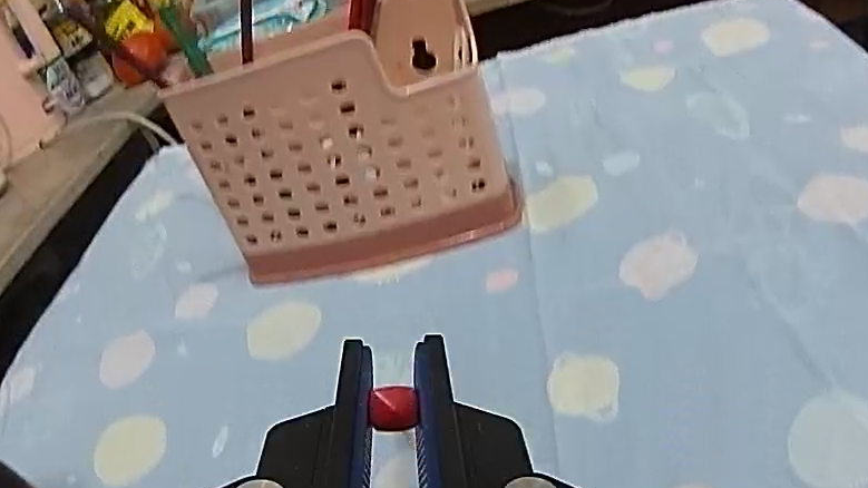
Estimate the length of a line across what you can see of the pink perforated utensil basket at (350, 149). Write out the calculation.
Physical size ≈ 18.1 cm
Opposite edges: (205, 180), (487, 100)
Size in pixels = √((487 − 205)² + (180 − 100)²) = 293 px
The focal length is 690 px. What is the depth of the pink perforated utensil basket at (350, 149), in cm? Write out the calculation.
Distance from the camera = focal length × physical size ÷ size in pixels = 690 × 18.1 ÷ 293 = 42.6 cm
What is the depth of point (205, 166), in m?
0.423
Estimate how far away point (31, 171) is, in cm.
77.2
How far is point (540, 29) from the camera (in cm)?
82.7
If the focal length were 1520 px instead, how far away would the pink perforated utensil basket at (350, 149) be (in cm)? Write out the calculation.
Distance from the camera = focal length × physical size ÷ size in pixels = 1520 × 18.1 ÷ 293 = 93.9 cm
